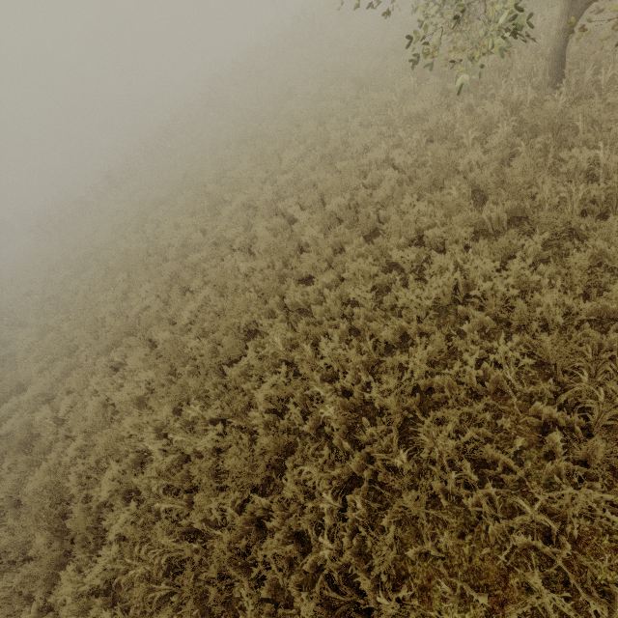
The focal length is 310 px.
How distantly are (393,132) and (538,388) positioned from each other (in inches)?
299

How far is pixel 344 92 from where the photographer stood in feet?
40.1

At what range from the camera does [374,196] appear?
286 inches

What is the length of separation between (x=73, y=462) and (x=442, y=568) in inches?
278

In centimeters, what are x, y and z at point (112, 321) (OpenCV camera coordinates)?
(-632, 39, 995)

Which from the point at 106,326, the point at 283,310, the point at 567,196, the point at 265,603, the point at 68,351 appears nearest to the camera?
the point at 265,603

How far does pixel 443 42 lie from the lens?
34.0ft

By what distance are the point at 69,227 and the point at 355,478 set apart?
3086 cm

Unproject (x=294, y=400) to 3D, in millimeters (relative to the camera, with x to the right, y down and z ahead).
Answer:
(-220, 1433, 4852)

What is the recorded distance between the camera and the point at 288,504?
4145 millimetres

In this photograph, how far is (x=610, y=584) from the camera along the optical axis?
2.57 meters

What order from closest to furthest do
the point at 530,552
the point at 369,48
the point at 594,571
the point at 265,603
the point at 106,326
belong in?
the point at 594,571 → the point at 530,552 → the point at 265,603 → the point at 106,326 → the point at 369,48

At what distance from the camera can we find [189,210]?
12758 mm

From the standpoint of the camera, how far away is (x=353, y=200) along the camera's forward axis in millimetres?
7883

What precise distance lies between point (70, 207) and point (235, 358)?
29680 millimetres

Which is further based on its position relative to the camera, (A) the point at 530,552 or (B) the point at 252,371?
(B) the point at 252,371

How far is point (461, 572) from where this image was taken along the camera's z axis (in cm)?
307

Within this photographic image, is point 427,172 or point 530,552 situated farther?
point 427,172

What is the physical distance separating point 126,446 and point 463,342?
253 inches

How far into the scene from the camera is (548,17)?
303 inches

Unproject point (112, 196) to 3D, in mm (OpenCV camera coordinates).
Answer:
(-14577, -8345, 22922)

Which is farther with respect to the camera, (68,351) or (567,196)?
(68,351)
